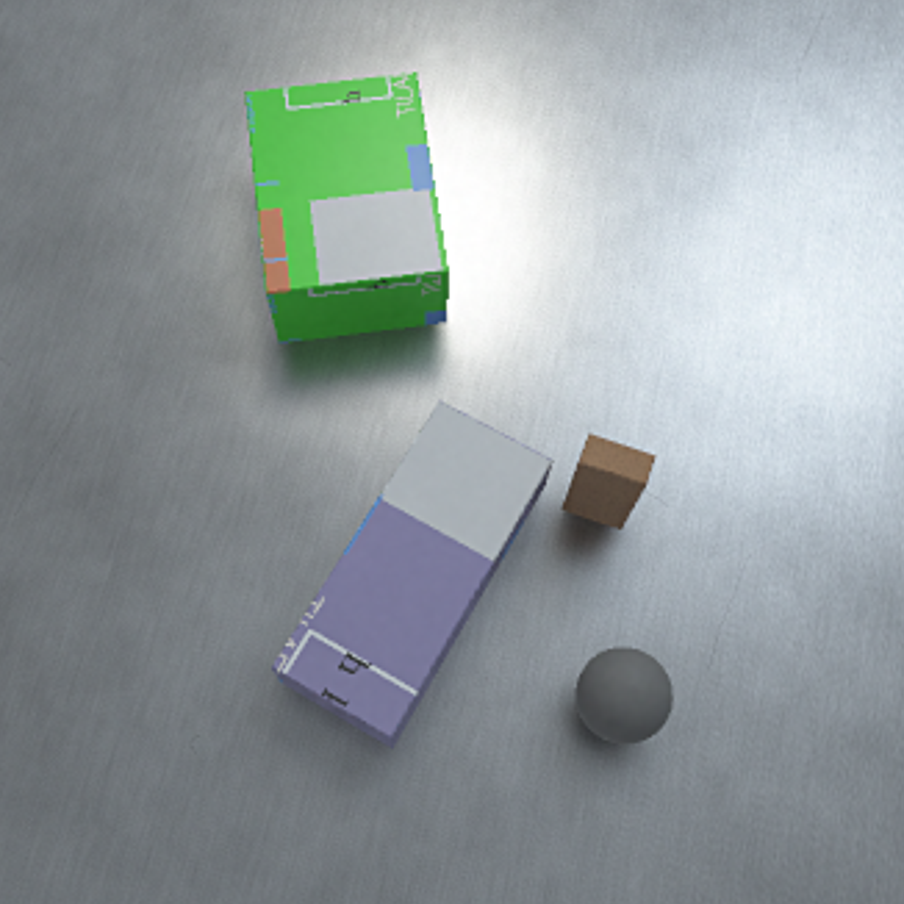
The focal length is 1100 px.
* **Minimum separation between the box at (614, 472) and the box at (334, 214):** 10 cm
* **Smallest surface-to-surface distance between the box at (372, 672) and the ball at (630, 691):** 5 cm
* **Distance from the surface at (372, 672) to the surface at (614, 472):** 13 cm
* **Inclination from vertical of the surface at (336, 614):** 90 degrees
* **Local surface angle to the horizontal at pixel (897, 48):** 0 degrees
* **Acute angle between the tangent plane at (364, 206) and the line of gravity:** 90 degrees
